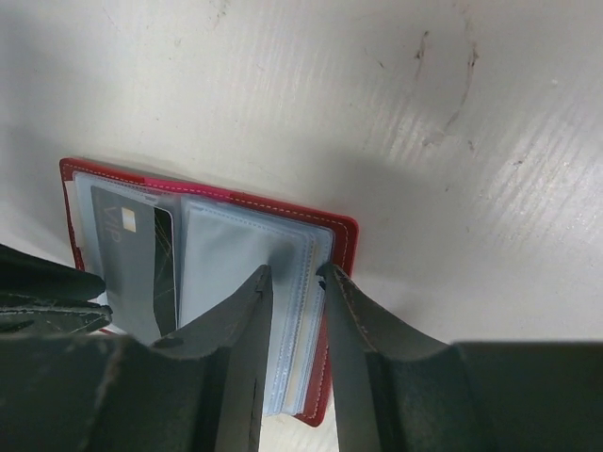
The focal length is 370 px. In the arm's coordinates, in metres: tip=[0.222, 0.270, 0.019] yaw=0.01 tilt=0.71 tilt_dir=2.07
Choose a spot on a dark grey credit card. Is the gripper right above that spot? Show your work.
Dark grey credit card: at (135, 230)
Spot straight below the gripper: (303, 270)
Offset right in the image: about -0.087 m
Offset up in the image: about 0.010 m
Image right, in the arm's axes = (cos(yaw), sin(yaw)) = (cos(0.01), sin(0.01)) = (1.000, 0.010)
Image up, in the arm's axes = (-sin(yaw), cos(yaw)) = (-0.010, 1.000)
Move = offset right * image right + offset up * image up = -0.087 * (1.000, 0.010) + 0.010 * (-0.010, 1.000) = (-0.087, 0.009) m
New position = tip + move = (0.222, 0.270) + (-0.087, 0.009) = (0.135, 0.279) m
Distance to move = sqrt((-0.087)^2 + 0.009^2) = 0.087 m
Lined up (within 0.02 m)? 0.087 >= 0.02, so no
